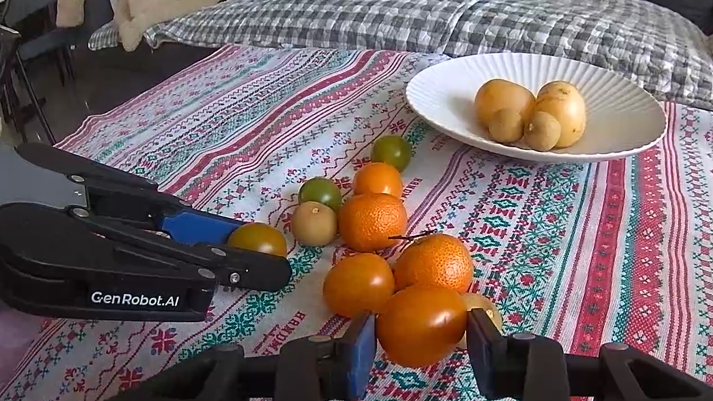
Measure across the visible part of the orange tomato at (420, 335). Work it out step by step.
Real span ≈ 2.8 cm
Edges: (419, 367), (423, 285)
Span in pixels = √((423 − 419)² + (367 − 285)²) = 82 px
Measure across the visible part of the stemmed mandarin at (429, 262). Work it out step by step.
Real span ≈ 3.6 cm
Edges: (396, 260), (473, 265)
Span in pixels = √((473 − 396)² + (265 − 260)²) = 77 px
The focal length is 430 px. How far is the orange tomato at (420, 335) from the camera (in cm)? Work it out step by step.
Depth = focal length × real span ÷ span in pixels = 430 × 2.8 ÷ 82 = 14.7 cm
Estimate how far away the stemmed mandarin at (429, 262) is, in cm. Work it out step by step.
Depth = focal length × real span ÷ span in pixels = 430 × 3.6 ÷ 77 = 20.1 cm
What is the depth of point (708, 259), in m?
0.221
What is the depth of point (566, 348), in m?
0.180
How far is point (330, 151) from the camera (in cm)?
32.9
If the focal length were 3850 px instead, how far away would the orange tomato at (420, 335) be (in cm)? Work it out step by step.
Depth = focal length × real span ÷ span in pixels = 3850 × 2.8 ÷ 82 = 131.5 cm
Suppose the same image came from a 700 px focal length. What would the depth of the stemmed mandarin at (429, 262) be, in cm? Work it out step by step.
Depth = focal length × real span ÷ span in pixels = 700 × 3.6 ÷ 77 = 32.7 cm
